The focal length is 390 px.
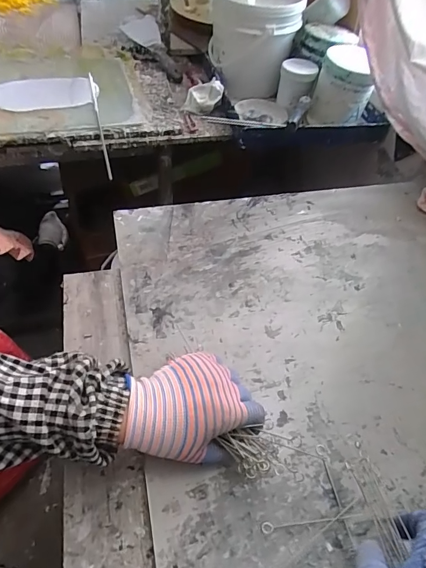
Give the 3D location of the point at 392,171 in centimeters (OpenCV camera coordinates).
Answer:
(37.0, -23.2, 80.6)

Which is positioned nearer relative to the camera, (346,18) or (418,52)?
(418,52)

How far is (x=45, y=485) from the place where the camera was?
3.195 ft

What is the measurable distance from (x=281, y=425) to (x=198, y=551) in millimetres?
144

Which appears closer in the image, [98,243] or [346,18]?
[346,18]

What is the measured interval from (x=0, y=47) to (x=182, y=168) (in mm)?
511

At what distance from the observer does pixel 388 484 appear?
1.286ft

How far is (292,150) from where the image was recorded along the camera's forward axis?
0.932 meters

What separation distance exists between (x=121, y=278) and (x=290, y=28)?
0.593 m

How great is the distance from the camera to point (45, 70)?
0.851m

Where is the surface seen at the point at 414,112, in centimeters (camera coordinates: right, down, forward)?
(31.9, -27.2, 61.9)

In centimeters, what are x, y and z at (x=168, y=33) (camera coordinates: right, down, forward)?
(-10.5, -59.2, 92.4)

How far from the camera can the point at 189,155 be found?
0.947m

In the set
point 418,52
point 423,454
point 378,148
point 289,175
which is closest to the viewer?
point 423,454

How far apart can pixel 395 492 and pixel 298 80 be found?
2.359ft

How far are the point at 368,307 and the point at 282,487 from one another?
10.19 inches

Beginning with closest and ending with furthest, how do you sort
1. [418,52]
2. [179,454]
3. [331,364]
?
[179,454], [331,364], [418,52]

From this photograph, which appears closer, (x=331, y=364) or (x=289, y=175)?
(x=331, y=364)

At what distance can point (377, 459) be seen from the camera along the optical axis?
406mm

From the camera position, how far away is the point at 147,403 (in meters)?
0.354

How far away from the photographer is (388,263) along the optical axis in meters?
0.574

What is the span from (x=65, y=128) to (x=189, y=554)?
2.325 feet

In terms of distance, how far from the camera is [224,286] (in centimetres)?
53.5
